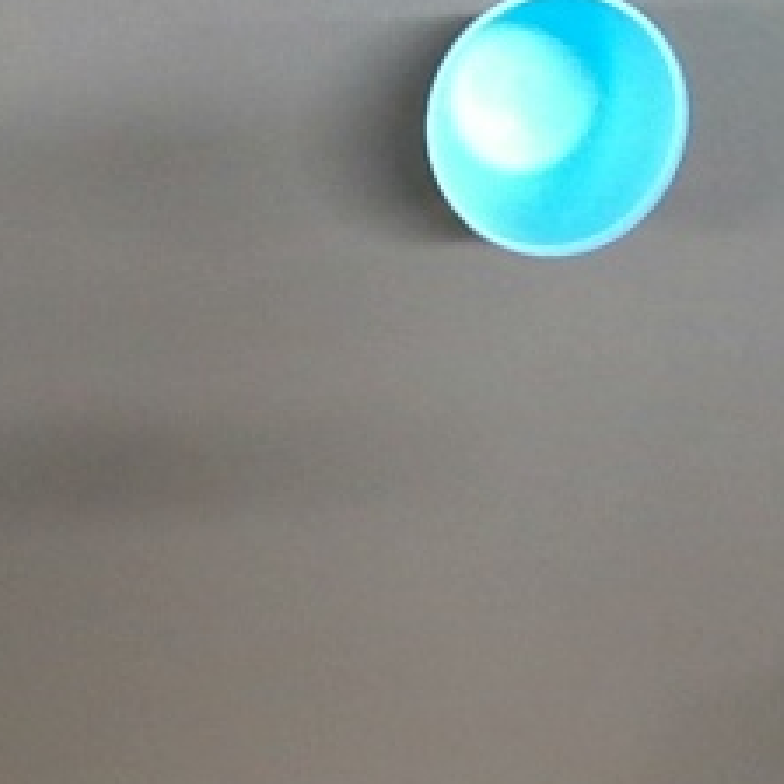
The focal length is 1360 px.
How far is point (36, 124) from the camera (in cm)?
47.4
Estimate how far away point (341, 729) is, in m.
0.569
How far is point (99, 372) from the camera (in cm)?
51.0
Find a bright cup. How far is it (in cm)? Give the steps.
Position in the image: (558, 99)
Opposite edges: (428, 120), (687, 120)
Size in the image = 687 - 428 = 259 px
Actual size: about 8.3 cm
Depth = focal length * actual size / size in the image = 1360 * 8.3 / 259 = 43.6 cm
